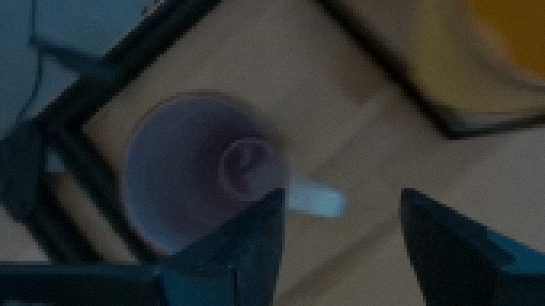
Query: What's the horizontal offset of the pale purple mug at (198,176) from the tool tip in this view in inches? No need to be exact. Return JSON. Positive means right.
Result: {"right_in": -4}
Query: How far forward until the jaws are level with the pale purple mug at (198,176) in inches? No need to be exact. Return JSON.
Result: {"value_in": 4}
